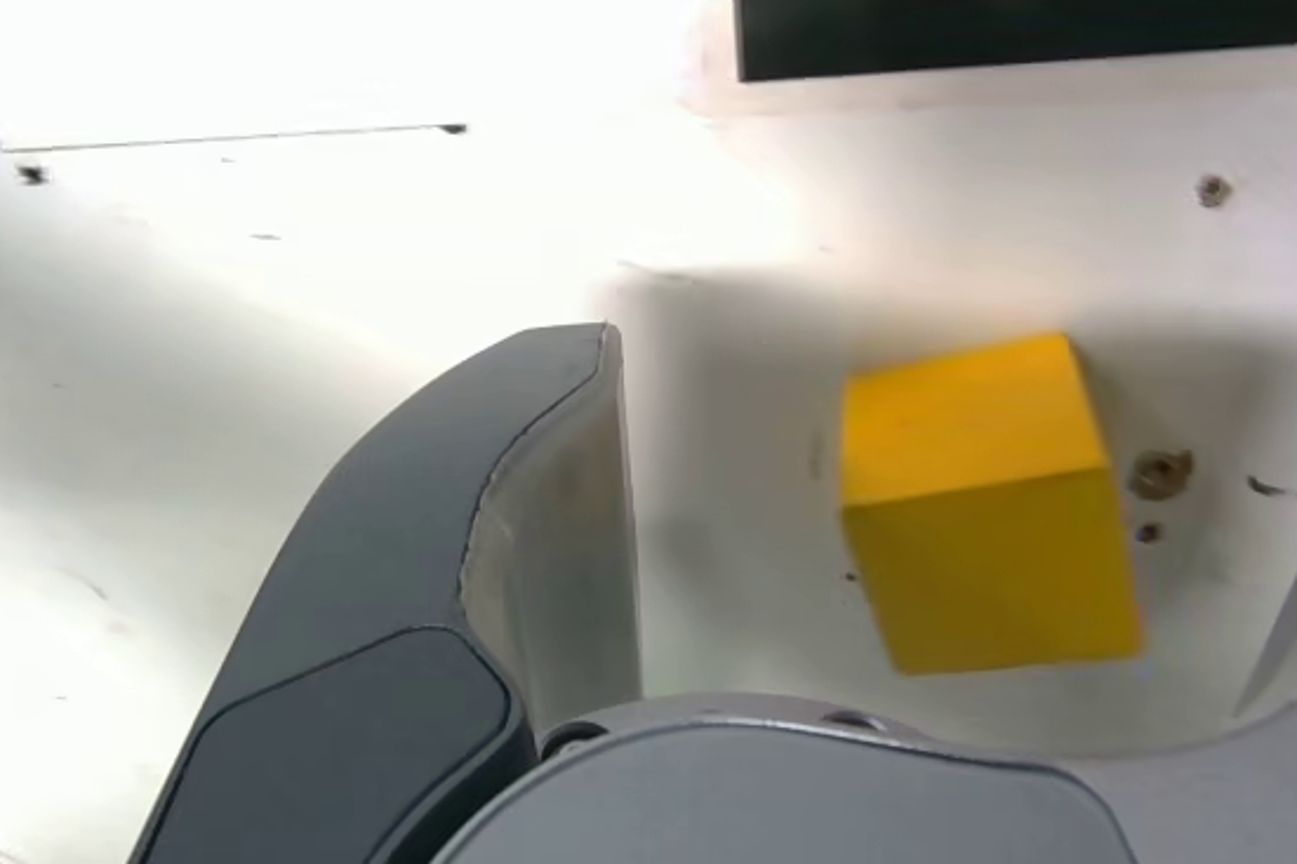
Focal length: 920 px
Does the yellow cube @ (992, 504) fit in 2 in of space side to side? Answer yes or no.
yes

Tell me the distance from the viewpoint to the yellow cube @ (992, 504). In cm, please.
Its depth is about 13.5 cm.

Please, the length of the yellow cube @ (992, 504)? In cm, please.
Approximately 5.5 cm.

